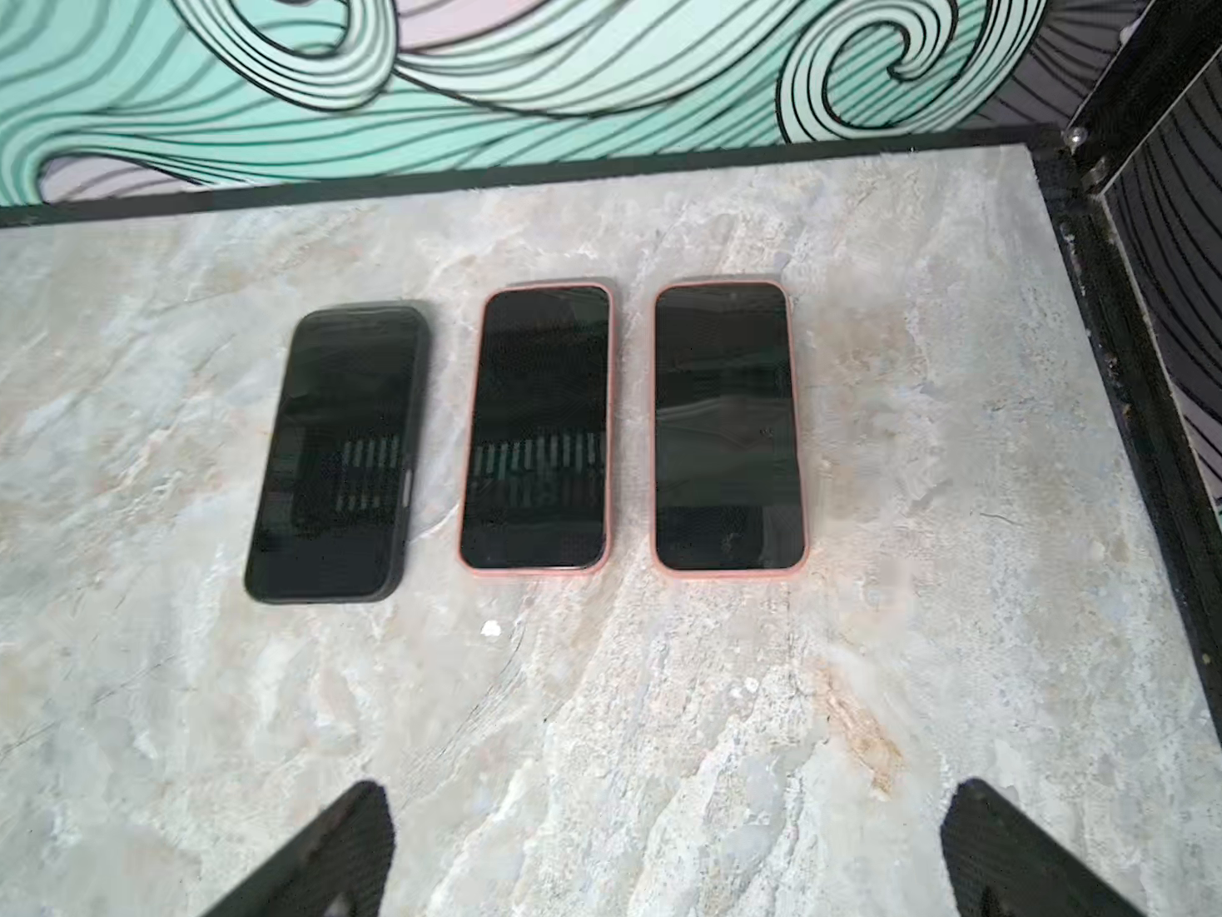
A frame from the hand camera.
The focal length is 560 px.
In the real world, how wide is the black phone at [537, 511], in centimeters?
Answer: 7.1 cm
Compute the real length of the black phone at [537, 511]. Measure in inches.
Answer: 5.8 in
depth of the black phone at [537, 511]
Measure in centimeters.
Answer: 27.1 cm
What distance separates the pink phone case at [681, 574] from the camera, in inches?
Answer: 10.4 in
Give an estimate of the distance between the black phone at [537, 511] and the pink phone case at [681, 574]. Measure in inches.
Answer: 2.9 in
